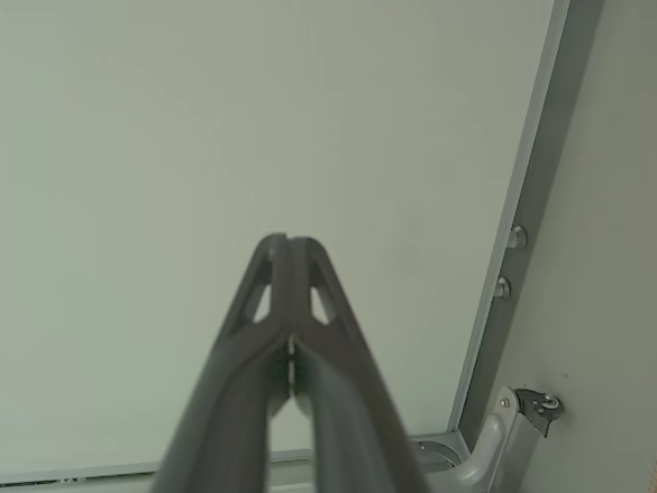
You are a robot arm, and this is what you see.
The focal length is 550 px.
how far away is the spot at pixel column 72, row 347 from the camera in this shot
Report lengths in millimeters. 787 millimeters
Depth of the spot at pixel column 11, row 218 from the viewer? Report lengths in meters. 0.659 meters
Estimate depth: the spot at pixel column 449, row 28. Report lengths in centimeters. 64.3 centimeters
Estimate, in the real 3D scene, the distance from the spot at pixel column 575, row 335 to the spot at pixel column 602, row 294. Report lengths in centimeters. 8.5 centimeters
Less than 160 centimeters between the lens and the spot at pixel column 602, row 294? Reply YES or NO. YES
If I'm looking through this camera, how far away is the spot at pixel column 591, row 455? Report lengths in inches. 30.8 inches
